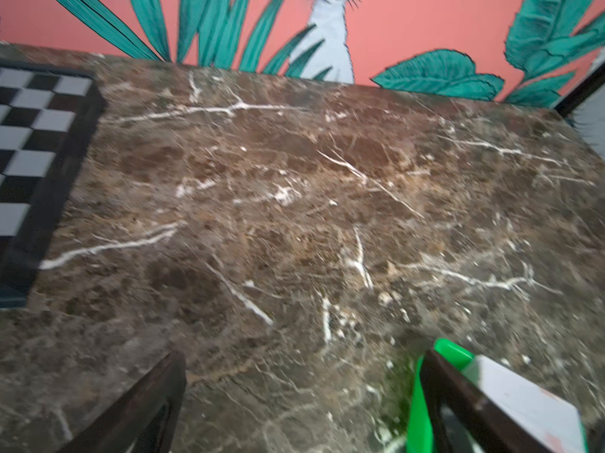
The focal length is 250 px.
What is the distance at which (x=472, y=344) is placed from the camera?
26.7 cm

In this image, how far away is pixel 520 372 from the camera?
264 mm

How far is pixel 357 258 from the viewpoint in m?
0.285

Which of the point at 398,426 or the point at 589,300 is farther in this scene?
the point at 589,300

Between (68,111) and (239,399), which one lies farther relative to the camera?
(68,111)

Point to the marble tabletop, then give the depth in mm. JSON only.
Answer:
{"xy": [298, 219], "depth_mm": 294}

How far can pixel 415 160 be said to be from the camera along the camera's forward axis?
395mm

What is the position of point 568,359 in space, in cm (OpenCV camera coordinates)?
(29.1, 13.7, 28.4)

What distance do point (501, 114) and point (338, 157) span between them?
433 millimetres

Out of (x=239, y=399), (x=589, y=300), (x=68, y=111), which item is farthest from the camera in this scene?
(x=589, y=300)

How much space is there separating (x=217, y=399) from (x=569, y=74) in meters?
0.914

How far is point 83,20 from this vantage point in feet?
1.154

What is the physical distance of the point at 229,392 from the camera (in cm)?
20.1

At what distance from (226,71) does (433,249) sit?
1.295ft

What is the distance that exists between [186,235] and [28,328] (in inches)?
5.05

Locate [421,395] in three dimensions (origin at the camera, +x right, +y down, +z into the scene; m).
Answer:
(0.100, 0.132, 0.216)

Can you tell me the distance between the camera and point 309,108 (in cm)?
40.0

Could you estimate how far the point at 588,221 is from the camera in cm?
41.6
